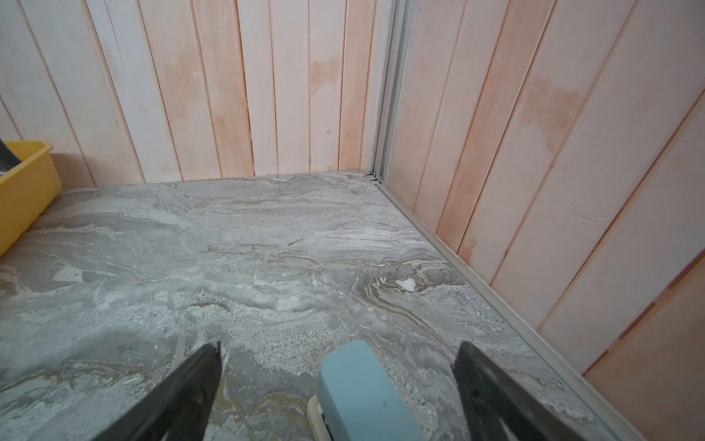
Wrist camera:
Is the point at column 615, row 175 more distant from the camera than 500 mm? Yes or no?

No

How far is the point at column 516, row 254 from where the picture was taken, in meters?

Around 0.309 m

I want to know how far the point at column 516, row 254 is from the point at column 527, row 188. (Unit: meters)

Around 0.077 m

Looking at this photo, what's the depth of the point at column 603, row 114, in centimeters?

Around 22.1 cm

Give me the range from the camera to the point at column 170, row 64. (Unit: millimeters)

Around 401 mm

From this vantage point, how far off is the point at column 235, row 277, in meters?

Around 0.273 m

